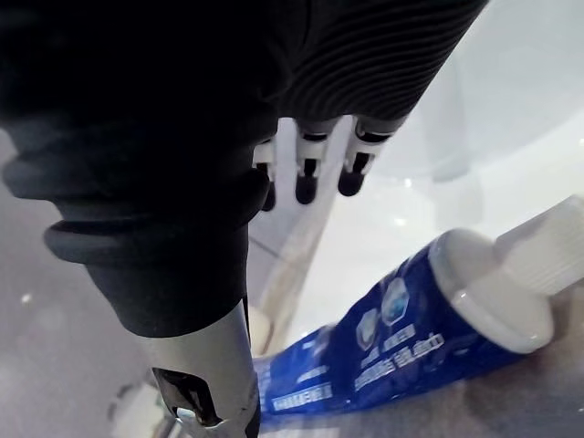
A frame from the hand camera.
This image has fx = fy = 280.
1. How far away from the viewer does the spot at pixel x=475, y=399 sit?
The camera sees the spot at pixel x=475, y=399 at a depth of 0.111 meters.
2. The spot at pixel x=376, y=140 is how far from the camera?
The depth of the spot at pixel x=376, y=140 is 0.123 meters.
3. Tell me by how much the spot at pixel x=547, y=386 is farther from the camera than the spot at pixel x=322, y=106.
From the viewpoint, the spot at pixel x=547, y=386 is farther than the spot at pixel x=322, y=106 by approximately 0.021 meters.
